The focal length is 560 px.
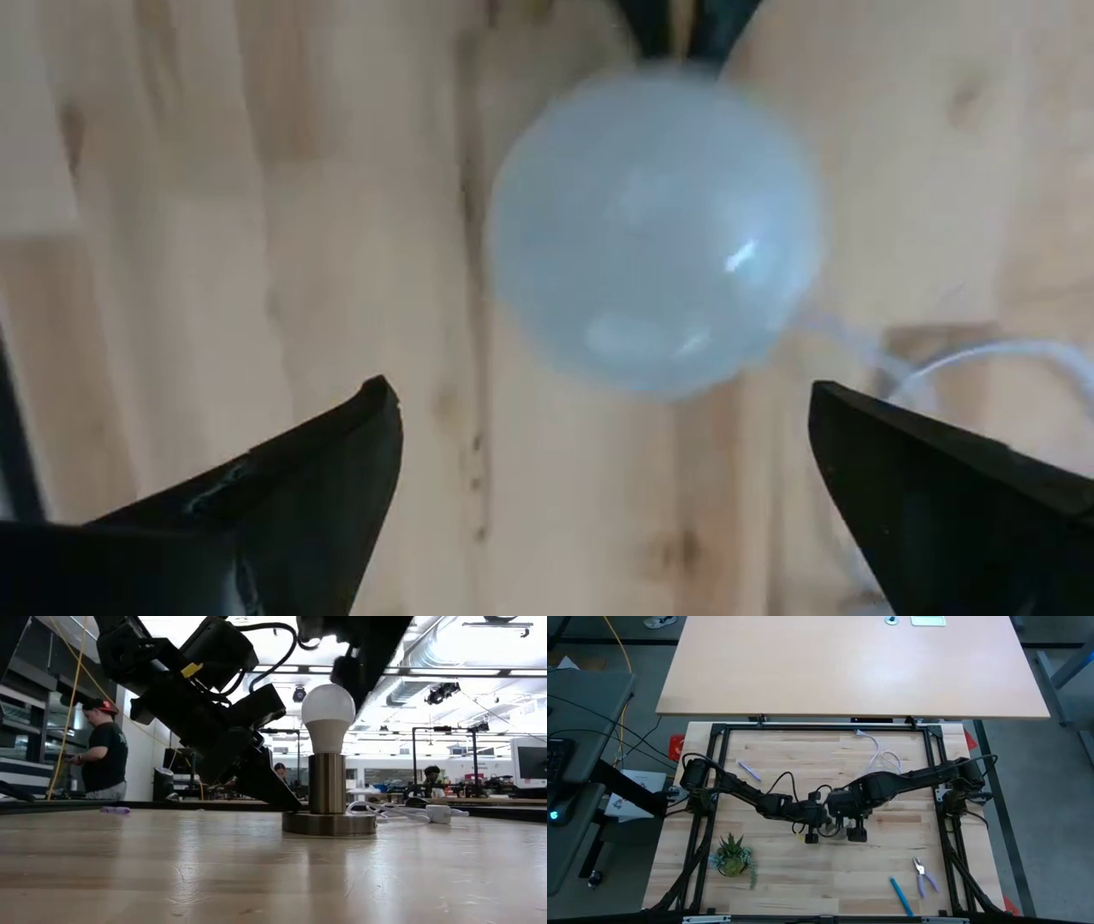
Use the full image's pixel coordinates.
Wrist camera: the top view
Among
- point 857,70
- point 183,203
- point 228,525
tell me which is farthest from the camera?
point 183,203

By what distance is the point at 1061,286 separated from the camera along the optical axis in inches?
8.76

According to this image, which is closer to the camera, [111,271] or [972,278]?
[972,278]

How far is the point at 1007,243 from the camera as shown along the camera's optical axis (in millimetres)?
221

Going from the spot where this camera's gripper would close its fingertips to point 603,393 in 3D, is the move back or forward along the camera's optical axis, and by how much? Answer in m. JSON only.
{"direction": "forward", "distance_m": 0.138}

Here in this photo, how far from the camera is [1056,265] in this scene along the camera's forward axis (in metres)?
0.221

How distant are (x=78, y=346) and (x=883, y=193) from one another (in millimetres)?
371

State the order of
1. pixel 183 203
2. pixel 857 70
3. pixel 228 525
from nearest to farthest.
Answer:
1. pixel 228 525
2. pixel 857 70
3. pixel 183 203

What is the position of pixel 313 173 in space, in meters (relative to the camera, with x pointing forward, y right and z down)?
(0.240, -0.105, -0.060)

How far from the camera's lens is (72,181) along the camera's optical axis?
0.250 meters

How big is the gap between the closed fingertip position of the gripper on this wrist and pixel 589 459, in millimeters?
153

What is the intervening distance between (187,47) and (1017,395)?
383 mm

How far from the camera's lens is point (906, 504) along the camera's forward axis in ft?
0.261

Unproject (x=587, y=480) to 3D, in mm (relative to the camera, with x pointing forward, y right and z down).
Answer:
(257, 15, 78)

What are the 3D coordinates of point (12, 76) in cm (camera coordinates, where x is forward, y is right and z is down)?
(24.3, -23.9, -10.4)

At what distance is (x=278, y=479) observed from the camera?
6.8cm

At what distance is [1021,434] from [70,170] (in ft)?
1.429

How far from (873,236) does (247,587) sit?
0.787ft

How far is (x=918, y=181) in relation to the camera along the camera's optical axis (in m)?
0.220

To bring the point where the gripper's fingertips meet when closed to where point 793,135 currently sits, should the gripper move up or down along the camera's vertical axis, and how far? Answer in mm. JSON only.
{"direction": "up", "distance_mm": 89}

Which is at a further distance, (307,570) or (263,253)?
(263,253)

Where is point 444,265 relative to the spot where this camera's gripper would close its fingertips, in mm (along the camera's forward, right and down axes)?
(134, -59, -39)

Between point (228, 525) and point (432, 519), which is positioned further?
point (432, 519)

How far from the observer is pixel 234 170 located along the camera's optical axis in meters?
0.243

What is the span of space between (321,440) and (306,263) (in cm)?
19.0

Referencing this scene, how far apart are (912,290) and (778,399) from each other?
70mm

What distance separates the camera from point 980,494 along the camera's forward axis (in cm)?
6.8
